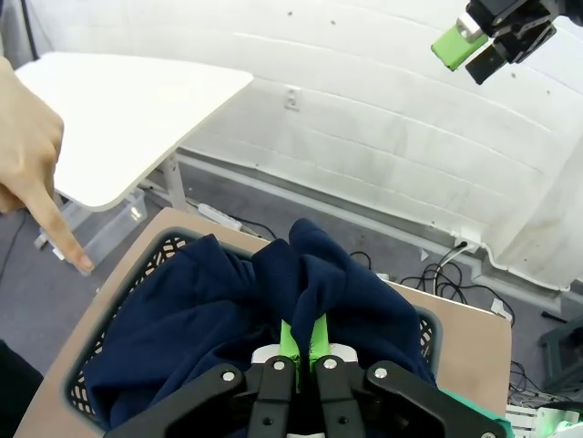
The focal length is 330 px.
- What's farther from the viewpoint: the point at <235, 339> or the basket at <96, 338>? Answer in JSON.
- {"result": "basket at <96, 338>"}
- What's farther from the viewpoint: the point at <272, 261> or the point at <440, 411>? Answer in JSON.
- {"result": "point at <272, 261>"}
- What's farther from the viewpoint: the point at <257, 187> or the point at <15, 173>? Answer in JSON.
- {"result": "point at <257, 187>"}
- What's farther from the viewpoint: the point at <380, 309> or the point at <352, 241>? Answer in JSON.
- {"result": "point at <352, 241>"}
